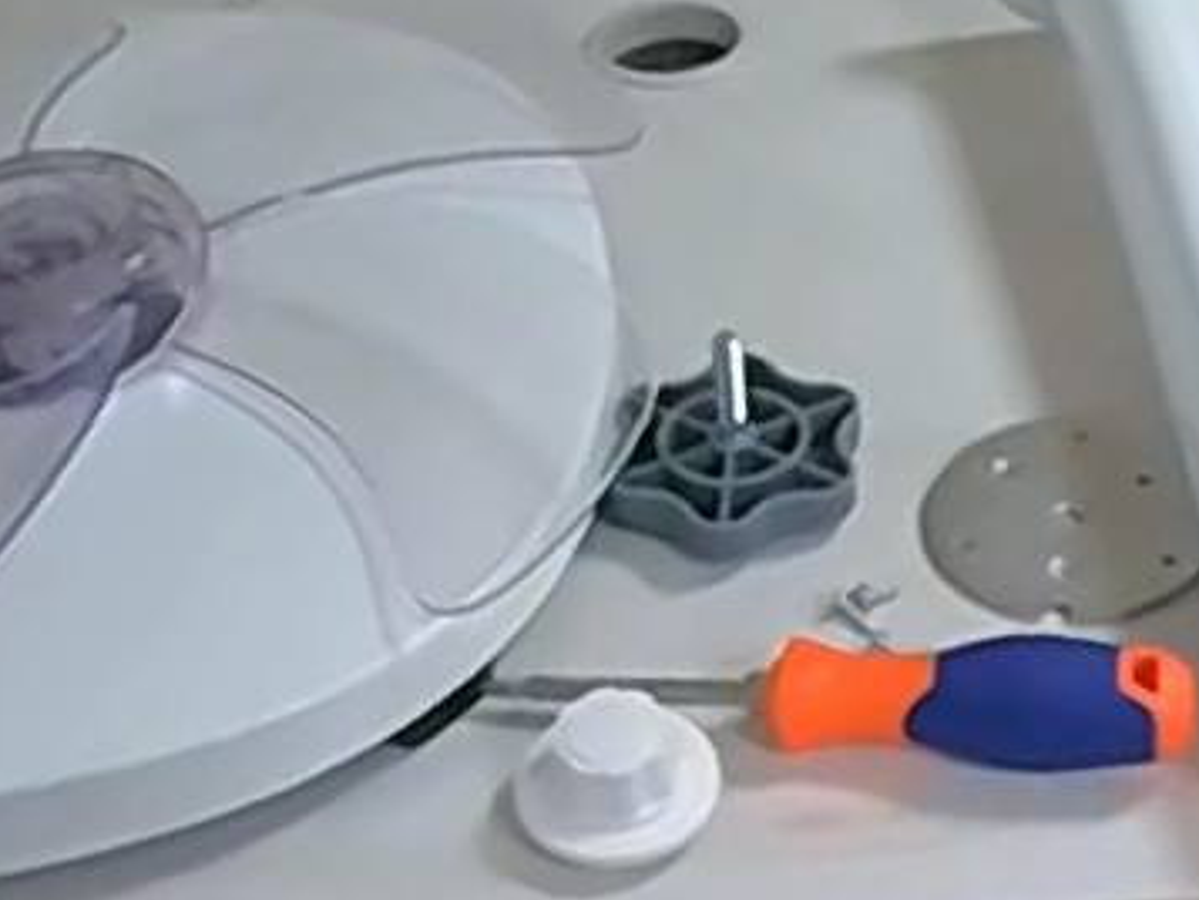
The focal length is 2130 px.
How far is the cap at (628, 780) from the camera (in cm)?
53.8
